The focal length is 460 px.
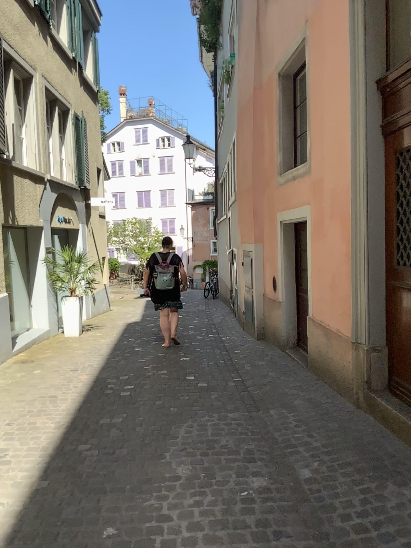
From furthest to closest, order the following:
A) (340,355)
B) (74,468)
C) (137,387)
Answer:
(137,387) > (340,355) > (74,468)

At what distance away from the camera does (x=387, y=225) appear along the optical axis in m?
3.35

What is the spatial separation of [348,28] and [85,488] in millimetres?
3602

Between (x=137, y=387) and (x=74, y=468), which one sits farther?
(x=137, y=387)

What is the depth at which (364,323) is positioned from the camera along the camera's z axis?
3521mm

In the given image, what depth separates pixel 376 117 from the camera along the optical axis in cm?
335

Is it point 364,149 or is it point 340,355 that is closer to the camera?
point 364,149

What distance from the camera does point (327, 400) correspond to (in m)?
3.86

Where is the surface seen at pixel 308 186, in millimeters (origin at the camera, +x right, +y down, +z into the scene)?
(1038, -878, 4648)

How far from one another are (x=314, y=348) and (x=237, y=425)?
1.42 metres

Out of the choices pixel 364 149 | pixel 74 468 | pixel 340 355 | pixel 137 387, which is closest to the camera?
pixel 74 468

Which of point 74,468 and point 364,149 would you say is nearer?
point 74,468

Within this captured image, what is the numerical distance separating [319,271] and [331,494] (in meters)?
2.32

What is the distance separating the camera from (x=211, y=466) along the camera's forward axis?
285 centimetres

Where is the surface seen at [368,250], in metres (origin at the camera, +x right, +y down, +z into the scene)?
(1.24, -0.17, 3.49)

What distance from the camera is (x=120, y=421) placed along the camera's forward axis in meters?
3.64

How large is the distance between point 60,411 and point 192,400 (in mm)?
1160

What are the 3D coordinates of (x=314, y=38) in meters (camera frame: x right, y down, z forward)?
(1.02, -2.21, 4.31)

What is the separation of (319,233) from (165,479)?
2.66 meters

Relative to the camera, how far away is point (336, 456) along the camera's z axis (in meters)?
2.88

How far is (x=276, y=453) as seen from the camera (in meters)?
3.00

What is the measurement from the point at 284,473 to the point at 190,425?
99 cm

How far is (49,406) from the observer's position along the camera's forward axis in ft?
13.3
